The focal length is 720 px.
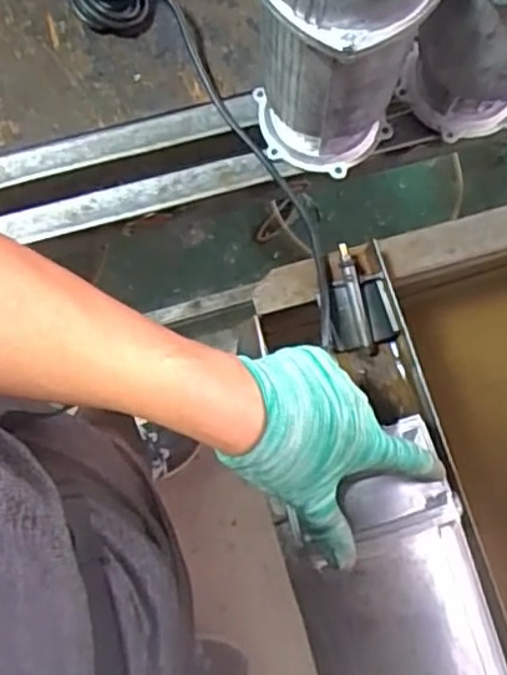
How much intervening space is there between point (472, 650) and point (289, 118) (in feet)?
1.449

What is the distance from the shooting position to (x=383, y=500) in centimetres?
52.3

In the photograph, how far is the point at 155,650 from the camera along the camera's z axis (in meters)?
0.470

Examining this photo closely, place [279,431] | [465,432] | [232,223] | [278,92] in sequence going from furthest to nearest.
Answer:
1. [232,223]
2. [465,432]
3. [278,92]
4. [279,431]

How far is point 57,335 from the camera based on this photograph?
0.408 m

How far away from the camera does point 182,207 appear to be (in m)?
0.712

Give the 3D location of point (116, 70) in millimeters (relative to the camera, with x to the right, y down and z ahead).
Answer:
(-145, -283, 741)

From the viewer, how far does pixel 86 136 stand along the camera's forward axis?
0.711m

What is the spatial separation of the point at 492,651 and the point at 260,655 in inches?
38.02

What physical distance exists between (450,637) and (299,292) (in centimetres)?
31.4

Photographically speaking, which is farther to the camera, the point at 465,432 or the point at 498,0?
the point at 465,432

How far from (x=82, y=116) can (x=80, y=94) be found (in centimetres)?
3.2

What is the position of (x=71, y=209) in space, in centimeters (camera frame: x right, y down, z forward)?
(-17.7, -12.5, 69.7)

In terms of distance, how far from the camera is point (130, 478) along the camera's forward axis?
1.906 feet

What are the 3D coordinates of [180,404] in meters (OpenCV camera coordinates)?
(-0.043, 0.038, 0.435)

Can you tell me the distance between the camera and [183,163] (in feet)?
2.366

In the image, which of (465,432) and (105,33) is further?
(465,432)

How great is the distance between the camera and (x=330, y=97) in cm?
55.6

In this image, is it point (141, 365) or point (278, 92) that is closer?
point (141, 365)

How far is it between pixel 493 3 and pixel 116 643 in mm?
500

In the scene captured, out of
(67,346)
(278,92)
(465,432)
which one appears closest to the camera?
(67,346)

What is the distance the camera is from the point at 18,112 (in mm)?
729

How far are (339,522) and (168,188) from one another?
0.374 m
